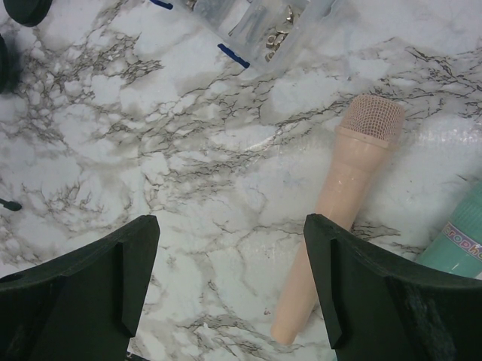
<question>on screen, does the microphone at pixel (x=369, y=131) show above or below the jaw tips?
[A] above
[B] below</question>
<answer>[A] above</answer>
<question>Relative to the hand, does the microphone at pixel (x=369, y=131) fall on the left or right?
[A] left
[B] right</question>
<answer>[B] right</answer>
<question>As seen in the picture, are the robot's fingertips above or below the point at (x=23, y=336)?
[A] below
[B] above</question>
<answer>[B] above</answer>
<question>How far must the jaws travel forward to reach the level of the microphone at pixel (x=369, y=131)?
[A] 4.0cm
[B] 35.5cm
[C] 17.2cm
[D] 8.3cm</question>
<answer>[D] 8.3cm</answer>
